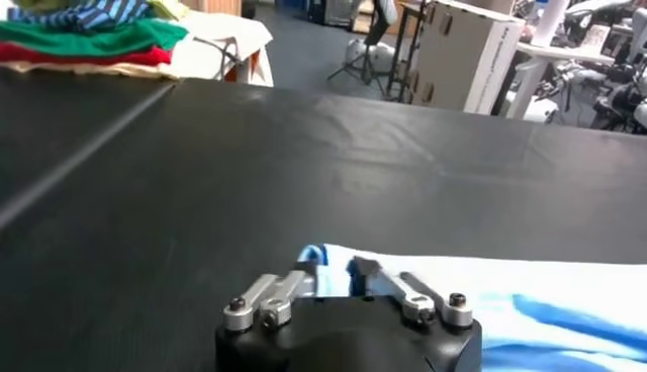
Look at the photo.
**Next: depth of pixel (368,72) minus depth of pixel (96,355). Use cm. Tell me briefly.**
Just about 334.0cm.

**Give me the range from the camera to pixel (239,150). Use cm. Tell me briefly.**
36.0cm from the camera.

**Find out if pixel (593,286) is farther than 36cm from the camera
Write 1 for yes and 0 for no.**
0

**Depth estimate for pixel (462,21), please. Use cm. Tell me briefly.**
That's 130.5cm.

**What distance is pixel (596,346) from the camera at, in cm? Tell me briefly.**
19.3cm, roughly.

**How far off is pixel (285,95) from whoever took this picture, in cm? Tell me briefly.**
The camera is 50.5cm from pixel (285,95).

